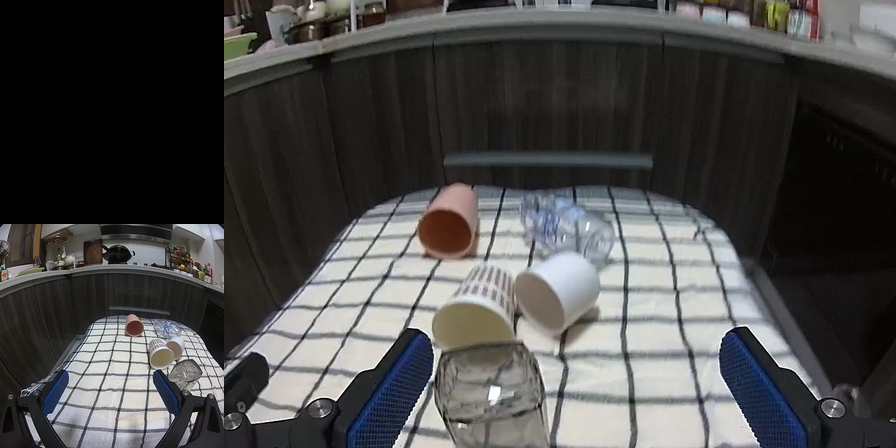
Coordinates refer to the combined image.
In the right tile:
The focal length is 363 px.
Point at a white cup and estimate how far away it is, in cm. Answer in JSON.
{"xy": [559, 292], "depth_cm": 31.8}
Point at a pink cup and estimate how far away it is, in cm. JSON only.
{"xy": [448, 226], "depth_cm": 47.1}
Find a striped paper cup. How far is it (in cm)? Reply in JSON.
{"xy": [476, 317], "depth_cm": 28.7}
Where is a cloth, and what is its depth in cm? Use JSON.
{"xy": [659, 355], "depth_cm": 32.5}
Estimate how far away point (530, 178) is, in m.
1.01
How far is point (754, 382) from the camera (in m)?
0.08
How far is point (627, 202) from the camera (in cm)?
60.9
